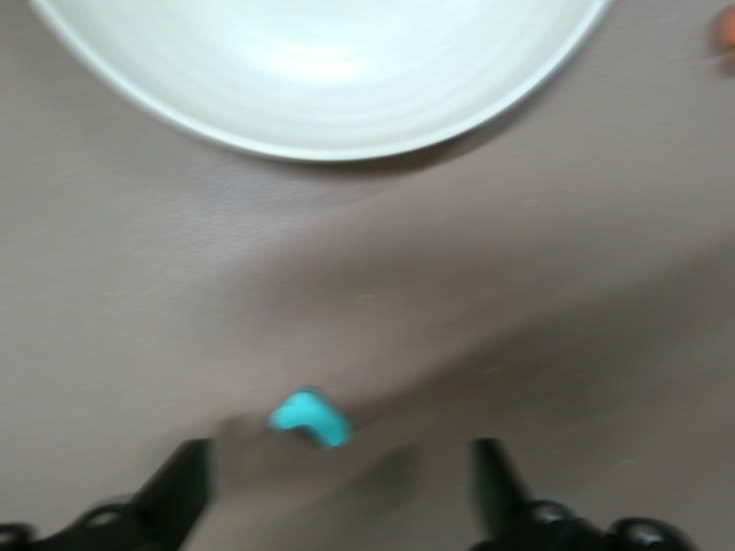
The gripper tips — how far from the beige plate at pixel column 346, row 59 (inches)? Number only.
6

